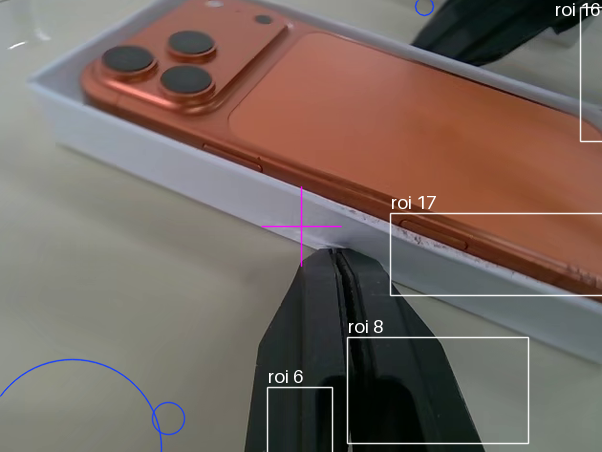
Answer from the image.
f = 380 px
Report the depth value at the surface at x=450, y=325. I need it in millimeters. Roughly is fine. 93 millimeters
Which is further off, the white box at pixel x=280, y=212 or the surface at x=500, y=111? the surface at x=500, y=111
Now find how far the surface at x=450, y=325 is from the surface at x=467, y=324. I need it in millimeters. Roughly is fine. 5 millimeters
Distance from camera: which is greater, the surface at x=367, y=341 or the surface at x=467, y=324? the surface at x=467, y=324
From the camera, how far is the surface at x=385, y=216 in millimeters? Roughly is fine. 94 millimeters
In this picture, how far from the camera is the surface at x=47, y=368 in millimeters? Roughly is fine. 81 millimeters
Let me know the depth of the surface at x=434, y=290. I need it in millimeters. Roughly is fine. 93 millimeters
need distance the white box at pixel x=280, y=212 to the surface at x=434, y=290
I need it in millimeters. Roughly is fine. 43 millimeters
